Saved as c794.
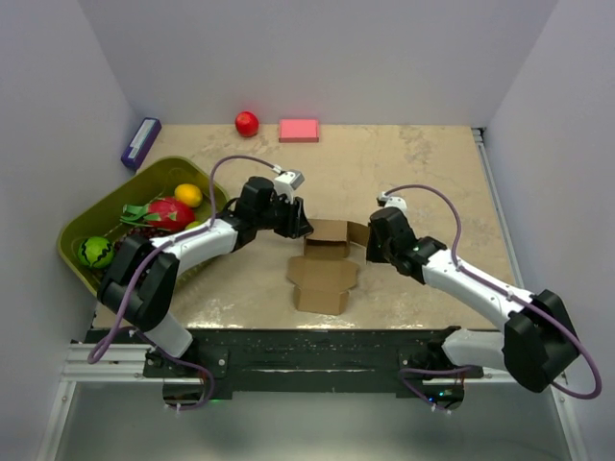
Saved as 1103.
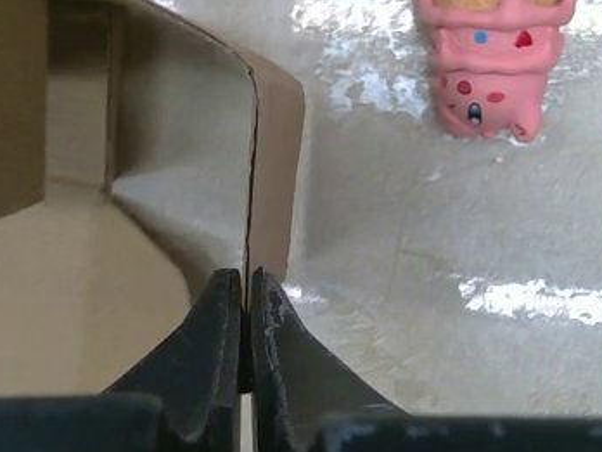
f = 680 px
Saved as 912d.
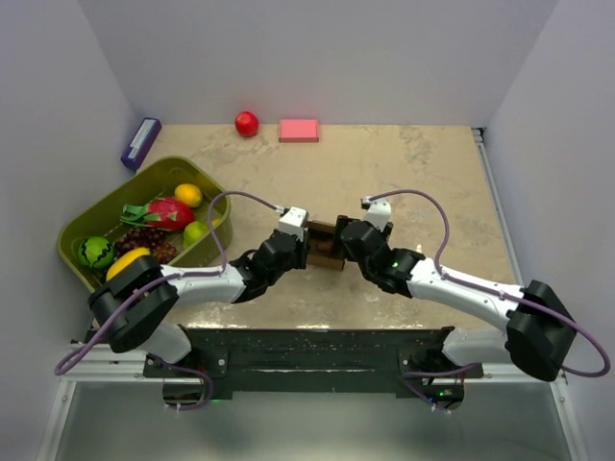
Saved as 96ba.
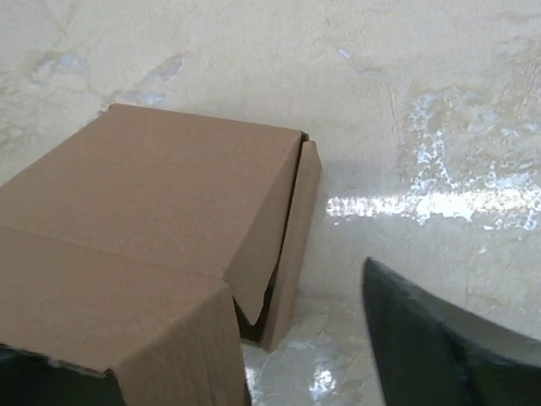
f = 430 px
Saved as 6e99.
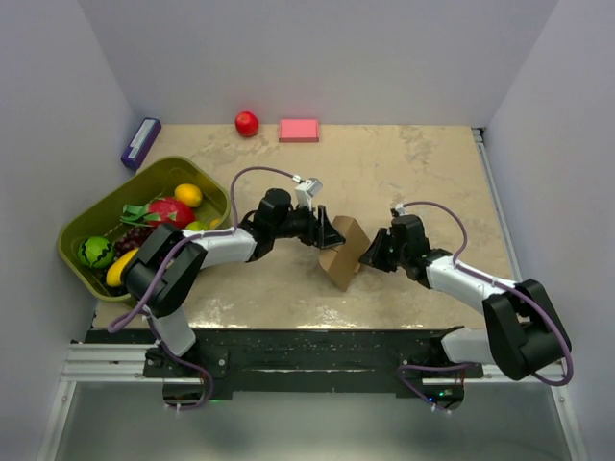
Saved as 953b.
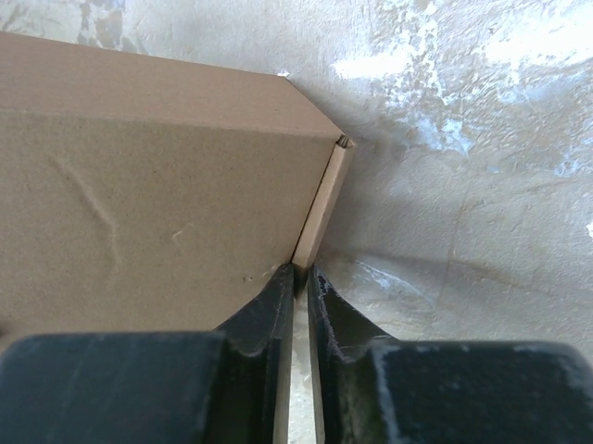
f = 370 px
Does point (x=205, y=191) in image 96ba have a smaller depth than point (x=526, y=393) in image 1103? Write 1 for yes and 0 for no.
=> 1
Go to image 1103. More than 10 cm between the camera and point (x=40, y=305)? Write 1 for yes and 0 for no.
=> 1
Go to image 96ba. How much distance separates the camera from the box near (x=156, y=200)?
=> 16 cm.
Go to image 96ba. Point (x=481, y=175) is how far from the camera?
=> 24 cm.
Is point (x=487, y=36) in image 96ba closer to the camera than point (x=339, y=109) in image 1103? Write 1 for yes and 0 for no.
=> 0
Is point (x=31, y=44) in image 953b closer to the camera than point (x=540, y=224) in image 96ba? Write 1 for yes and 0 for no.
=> 1
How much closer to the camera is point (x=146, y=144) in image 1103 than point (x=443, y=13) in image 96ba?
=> 3 cm.
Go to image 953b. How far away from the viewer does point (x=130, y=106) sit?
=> 10 cm.
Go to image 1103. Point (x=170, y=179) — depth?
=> 22 cm.
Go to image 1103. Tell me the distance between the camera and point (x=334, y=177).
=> 22 cm.
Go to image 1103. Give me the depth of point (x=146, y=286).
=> 23 cm.
